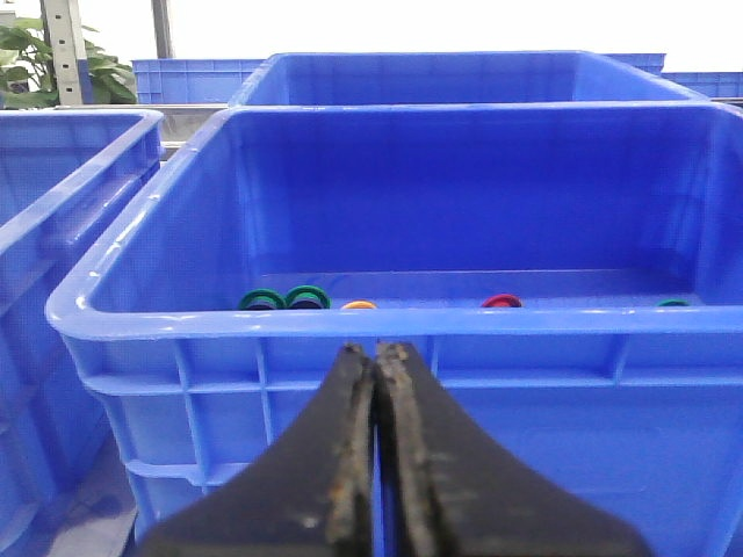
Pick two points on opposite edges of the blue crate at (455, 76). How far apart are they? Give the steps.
Real size: about 43.3 cm
Opposite edges: (246, 80), (656, 76)
Size in the image = sqrt((656 - 246)^2 + (80 - 76)^2) = 410 px
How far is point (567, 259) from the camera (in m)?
0.544
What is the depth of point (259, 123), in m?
0.480
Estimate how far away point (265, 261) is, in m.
0.538
